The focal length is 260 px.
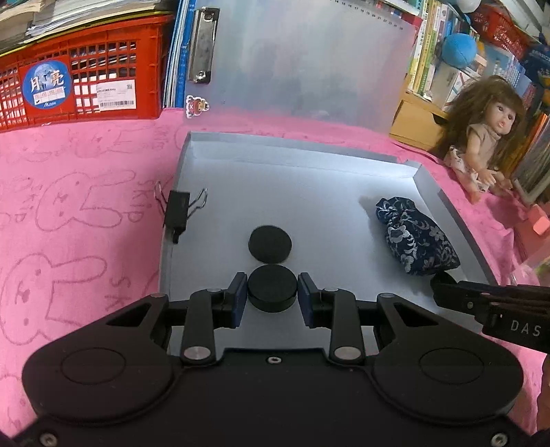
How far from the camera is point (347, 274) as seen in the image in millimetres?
198

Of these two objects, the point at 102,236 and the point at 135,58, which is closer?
the point at 102,236

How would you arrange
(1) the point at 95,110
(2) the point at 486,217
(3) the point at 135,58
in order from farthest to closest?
(2) the point at 486,217 > (1) the point at 95,110 > (3) the point at 135,58

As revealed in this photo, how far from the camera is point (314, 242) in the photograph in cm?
21.3

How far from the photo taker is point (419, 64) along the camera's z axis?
14.89 inches

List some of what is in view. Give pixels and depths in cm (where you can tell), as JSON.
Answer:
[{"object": "red crate", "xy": [79, 79], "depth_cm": 23.5}, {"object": "clipboard", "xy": [292, 58], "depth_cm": 29.5}, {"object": "black round puck", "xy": [272, 288]}, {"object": "black binder clip", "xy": [179, 210], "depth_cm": 16.7}, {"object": "grey tray", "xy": [309, 179], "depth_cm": 26.5}]

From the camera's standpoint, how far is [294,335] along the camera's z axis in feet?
0.516

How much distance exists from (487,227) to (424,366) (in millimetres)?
417

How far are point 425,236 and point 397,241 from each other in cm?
2.8

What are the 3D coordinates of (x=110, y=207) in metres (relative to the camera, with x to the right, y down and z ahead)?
(-0.143, -0.008, 0.193)

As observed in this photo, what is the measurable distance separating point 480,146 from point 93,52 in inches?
24.88

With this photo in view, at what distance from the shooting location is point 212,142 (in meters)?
0.245

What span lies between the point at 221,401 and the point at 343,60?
15.19 inches

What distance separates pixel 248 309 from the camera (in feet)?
0.537

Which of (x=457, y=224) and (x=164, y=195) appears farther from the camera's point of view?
(x=457, y=224)

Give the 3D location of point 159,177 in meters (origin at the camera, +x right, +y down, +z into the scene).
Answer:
(-0.111, -0.038, 0.231)

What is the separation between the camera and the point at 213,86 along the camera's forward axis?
28.7 centimetres

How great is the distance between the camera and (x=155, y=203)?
207 millimetres
